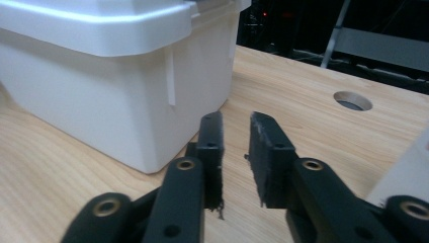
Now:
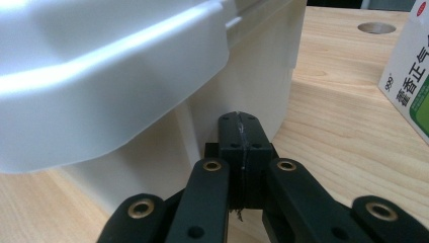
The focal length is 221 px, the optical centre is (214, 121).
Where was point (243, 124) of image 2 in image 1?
moved
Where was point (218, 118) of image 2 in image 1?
moved
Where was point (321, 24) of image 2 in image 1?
[294, 85]
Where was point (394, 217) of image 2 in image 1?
on the gripper
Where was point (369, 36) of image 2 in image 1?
[346, 113]
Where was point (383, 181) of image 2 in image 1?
out of view
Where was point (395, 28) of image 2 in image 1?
[371, 105]
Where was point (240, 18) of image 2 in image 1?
moved
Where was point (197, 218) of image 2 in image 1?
on the gripper
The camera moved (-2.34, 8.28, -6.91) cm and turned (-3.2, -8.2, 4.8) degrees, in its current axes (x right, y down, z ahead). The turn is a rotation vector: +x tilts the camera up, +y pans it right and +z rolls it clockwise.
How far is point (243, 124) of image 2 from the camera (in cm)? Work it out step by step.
Same point in image 1: it moved, so can't triangulate
Depth by eye ~ 9.4 cm
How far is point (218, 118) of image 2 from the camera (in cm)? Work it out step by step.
Same point in image 1: it moved, so can't triangulate
Depth by eye ~ 9.8 cm
